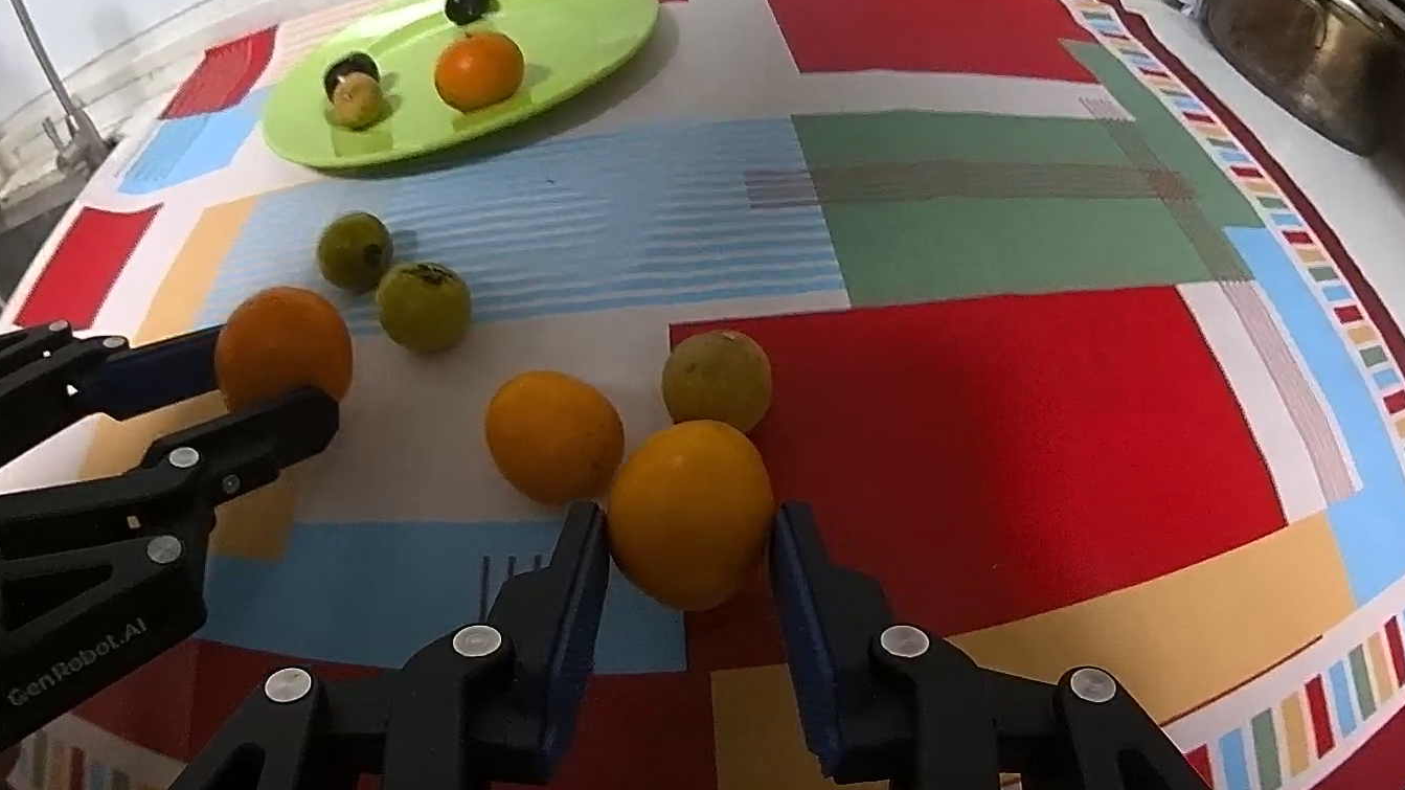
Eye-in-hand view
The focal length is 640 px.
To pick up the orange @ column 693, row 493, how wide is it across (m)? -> approximately 0.030 metres
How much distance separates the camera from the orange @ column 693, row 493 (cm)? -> approximately 11.0 centimetres
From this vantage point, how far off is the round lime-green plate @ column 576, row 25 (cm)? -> approximately 31.3 centimetres
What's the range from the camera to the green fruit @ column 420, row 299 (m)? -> approximately 0.174 metres
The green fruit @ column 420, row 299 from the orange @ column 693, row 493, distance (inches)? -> approximately 4.3 inches
